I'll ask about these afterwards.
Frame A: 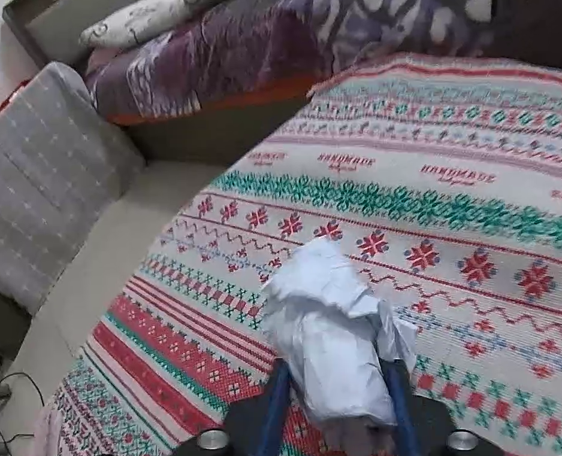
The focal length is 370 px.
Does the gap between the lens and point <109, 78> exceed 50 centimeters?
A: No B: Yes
B
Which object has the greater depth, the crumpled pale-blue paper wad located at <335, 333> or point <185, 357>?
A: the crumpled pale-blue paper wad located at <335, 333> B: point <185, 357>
B
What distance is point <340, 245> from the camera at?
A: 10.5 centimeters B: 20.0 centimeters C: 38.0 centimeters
B
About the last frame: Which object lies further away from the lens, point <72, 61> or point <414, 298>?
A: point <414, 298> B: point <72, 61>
B
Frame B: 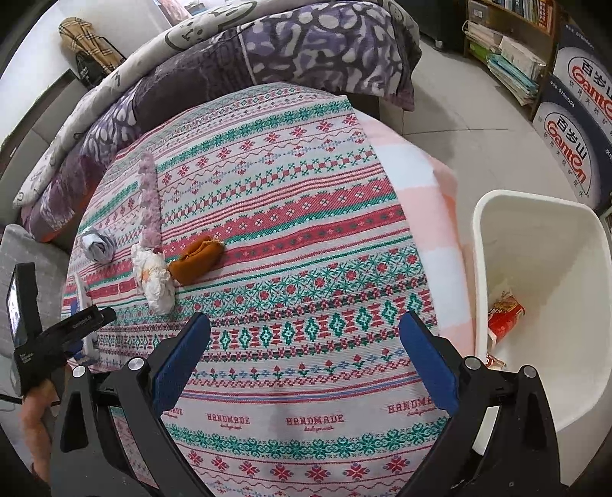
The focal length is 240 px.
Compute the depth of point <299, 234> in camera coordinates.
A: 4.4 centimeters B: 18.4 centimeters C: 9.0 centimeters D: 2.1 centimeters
B
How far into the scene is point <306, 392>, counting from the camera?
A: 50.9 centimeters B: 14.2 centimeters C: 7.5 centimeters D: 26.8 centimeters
B
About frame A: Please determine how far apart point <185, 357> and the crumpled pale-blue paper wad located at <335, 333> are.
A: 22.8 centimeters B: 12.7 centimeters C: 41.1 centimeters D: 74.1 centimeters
B
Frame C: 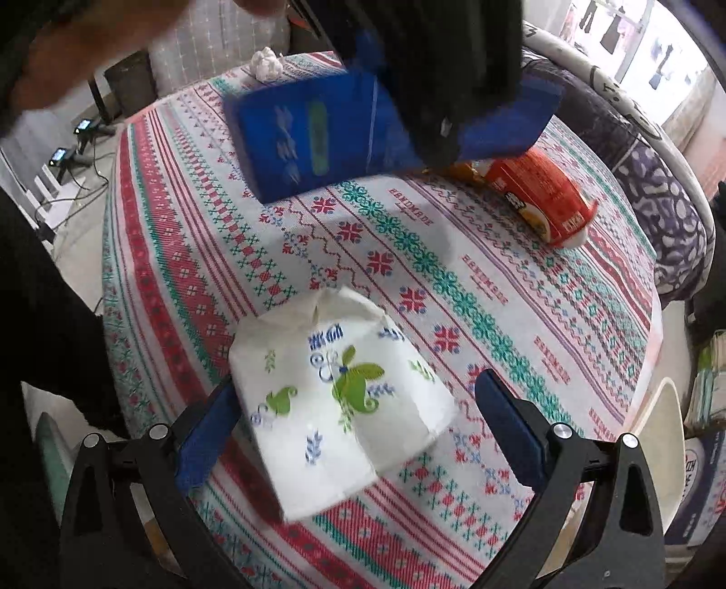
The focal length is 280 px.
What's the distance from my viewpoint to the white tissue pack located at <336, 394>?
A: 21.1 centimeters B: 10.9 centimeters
B
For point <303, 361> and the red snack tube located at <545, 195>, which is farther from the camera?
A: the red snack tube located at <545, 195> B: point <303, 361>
A
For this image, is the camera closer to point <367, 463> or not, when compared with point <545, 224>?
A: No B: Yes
B
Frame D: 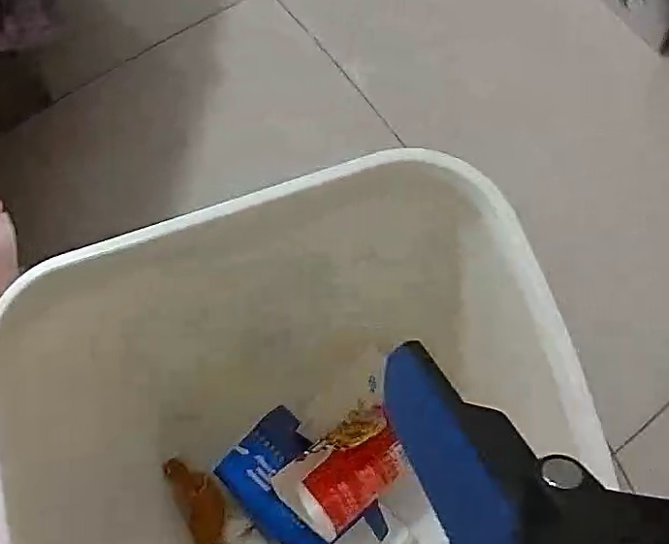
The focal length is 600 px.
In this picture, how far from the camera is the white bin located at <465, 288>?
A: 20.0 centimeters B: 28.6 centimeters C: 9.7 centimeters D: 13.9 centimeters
B
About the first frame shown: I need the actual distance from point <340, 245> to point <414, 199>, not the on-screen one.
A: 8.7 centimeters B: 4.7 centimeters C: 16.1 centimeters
B
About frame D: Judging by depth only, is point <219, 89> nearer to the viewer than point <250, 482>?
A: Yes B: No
B
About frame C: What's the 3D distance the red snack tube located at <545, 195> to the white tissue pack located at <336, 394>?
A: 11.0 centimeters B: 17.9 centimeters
B
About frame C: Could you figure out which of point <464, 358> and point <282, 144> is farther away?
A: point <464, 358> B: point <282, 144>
A
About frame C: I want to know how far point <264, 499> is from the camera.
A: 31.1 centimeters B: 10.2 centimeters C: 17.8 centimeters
B
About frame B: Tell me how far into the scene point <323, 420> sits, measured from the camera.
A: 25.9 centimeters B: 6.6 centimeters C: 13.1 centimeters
C
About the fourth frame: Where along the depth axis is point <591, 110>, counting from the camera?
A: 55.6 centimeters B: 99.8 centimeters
A
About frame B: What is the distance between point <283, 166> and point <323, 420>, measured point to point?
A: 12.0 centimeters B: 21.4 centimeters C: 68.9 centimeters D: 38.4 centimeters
B
